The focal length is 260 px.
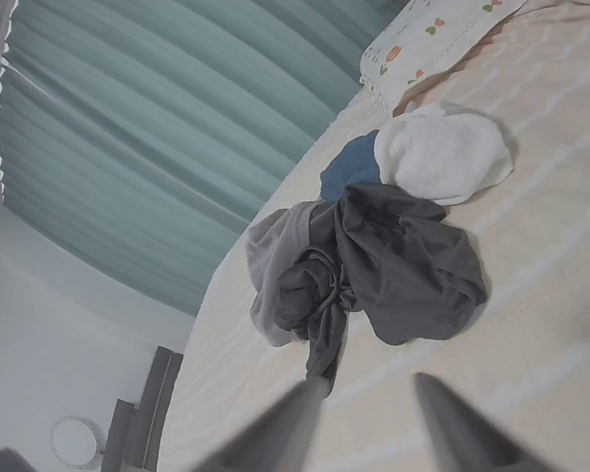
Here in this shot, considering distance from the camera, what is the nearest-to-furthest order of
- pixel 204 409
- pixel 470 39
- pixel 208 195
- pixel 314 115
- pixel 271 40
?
pixel 470 39 < pixel 204 409 < pixel 271 40 < pixel 314 115 < pixel 208 195

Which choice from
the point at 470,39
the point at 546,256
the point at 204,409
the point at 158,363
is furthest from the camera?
the point at 158,363

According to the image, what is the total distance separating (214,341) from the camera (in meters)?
0.945

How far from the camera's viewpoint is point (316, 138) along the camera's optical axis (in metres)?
1.492

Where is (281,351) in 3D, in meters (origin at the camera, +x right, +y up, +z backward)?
(-0.032, -0.210, -0.460)

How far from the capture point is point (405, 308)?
0.235 metres

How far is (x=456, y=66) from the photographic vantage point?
40.3 cm

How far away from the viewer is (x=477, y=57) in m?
0.360

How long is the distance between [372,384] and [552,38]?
1.817 feet

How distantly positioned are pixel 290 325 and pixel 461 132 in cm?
32.5

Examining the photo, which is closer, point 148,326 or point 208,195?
point 208,195

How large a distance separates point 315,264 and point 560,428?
309 mm

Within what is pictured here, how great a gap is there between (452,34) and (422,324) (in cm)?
54.6

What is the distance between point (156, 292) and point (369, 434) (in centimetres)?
294.7

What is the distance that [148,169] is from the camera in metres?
1.761

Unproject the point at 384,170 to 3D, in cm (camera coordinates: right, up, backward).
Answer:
(9.7, 7.5, -27.5)

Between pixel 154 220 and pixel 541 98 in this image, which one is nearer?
pixel 541 98

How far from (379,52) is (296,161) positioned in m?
1.002

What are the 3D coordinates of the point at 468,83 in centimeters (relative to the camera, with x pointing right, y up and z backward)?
(28.2, 27.0, -34.3)

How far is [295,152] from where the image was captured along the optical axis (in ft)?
5.141

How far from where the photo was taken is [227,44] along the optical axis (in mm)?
1212

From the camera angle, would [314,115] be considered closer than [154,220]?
Yes

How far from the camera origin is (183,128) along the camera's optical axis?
154.3cm
